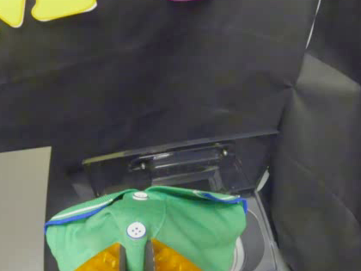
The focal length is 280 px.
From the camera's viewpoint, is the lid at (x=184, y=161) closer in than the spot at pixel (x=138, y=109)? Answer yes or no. Yes.
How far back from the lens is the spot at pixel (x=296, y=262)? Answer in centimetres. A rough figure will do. 98
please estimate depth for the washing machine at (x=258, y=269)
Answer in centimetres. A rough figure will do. 51
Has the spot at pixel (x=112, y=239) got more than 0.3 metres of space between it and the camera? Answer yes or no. No.
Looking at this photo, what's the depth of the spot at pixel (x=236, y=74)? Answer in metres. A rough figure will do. 0.85
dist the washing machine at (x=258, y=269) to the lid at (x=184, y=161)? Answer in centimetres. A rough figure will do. 32
